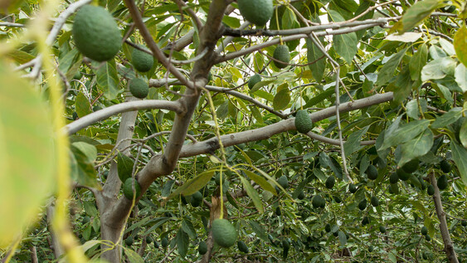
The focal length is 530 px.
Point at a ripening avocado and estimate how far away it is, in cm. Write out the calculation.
Location: (96, 33)
Opposite edges: (82, 7), (109, 58)
Apparent span = sqrt((109 - 82)^2 + (58 - 7)^2) = 58 px
Physical span ≈ 9.8 cm
Depth = focal length * physical span / apparent span = 530 * 9.8 / 58 = 89.6 cm
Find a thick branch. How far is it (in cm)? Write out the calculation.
Location: (278, 127)
Opposite edges: (180, 153), (392, 95)
Apparent span = sqrt((392 - 180)^2 + (153 - 95)^2) = 220 px
Physical span ≈ 81.3 cm
Depth = focal length * physical span / apparent span = 530 * 81.3 / 220 = 195.9 cm
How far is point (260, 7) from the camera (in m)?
1.144
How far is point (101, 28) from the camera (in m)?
0.886
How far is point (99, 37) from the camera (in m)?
0.893
